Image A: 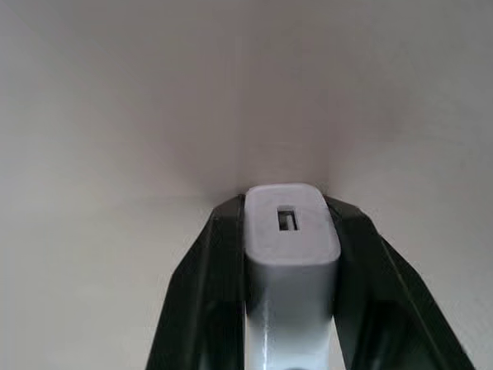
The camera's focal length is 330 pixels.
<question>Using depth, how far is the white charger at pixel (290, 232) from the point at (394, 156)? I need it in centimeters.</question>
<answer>4.2 cm</answer>
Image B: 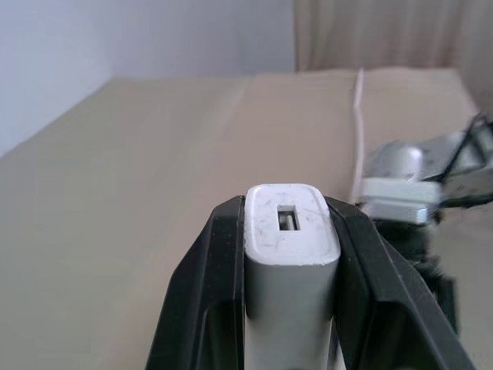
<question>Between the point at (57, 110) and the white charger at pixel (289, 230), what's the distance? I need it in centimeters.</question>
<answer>76.7 cm</answer>
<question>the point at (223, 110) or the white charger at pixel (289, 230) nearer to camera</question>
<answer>The white charger at pixel (289, 230)</answer>
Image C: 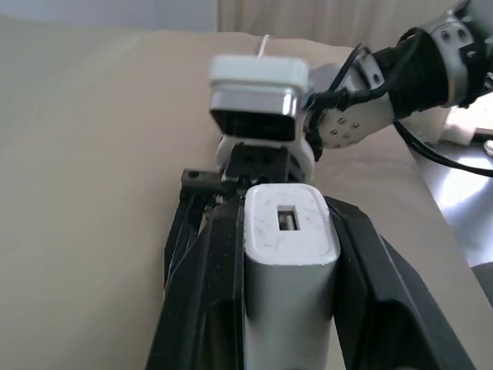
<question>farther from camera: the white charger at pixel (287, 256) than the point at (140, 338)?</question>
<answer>No</answer>
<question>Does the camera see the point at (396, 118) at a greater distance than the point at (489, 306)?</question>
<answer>Yes</answer>
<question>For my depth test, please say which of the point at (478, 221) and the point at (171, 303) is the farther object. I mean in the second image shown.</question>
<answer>The point at (478, 221)</answer>
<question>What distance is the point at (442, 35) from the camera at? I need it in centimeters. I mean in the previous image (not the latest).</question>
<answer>121.3 cm</answer>
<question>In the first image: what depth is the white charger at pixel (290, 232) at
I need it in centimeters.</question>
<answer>7.7 cm</answer>
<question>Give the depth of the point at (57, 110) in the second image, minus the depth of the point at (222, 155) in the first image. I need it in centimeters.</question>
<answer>60.6 cm</answer>
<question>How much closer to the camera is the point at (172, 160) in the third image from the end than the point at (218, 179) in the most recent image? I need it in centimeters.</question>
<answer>9.5 cm</answer>
